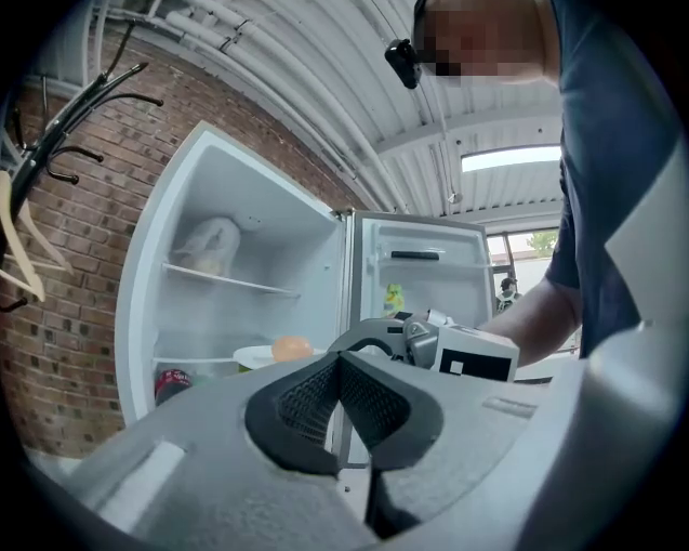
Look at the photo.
what is distance of the pale bag @ 210,245 to the camera
(in centimeters)
=> approximately 40.4 cm
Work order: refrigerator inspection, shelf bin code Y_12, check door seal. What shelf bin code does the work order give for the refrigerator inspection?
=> Y_12
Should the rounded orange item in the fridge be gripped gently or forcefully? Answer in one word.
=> Gently
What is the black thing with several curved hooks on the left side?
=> A coat rack
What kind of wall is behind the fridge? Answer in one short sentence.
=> It is a brick wall.
